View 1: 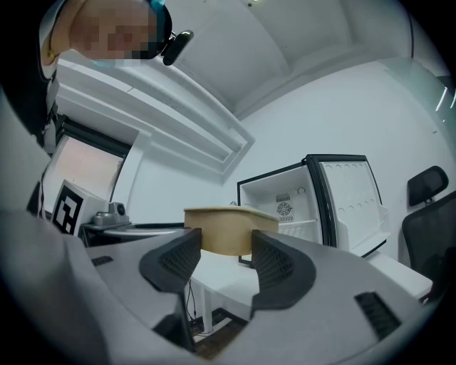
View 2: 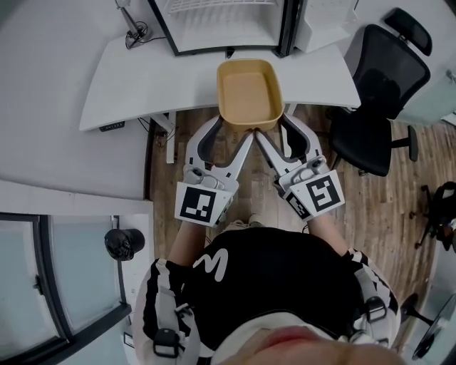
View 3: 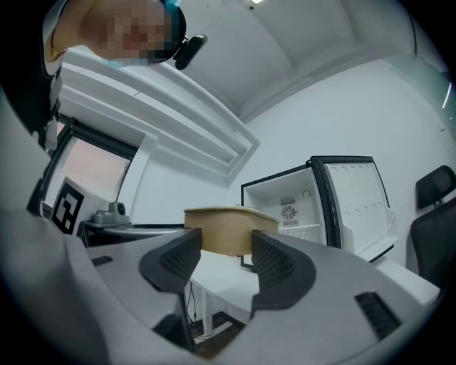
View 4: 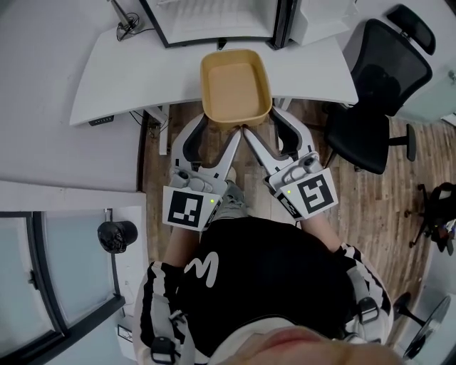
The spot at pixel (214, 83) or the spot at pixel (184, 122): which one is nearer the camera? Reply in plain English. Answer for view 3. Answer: Looks like the spot at pixel (184, 122).
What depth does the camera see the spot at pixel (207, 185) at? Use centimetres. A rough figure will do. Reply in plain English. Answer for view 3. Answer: It's 116 centimeters away.
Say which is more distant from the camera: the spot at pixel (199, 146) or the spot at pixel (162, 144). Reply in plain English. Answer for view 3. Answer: It would be the spot at pixel (199, 146).
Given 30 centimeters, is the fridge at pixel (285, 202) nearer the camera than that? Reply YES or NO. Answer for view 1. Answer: NO
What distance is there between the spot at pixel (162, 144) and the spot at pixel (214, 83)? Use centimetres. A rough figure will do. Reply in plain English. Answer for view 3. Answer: About 151 centimeters, straight-line.
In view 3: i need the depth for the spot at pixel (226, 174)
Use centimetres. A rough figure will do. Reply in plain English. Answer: 141 centimeters, roughly.
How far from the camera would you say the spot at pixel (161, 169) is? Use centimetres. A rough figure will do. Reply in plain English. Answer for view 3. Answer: About 86 centimeters from the camera.
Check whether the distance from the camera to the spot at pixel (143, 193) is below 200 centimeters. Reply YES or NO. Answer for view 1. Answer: YES
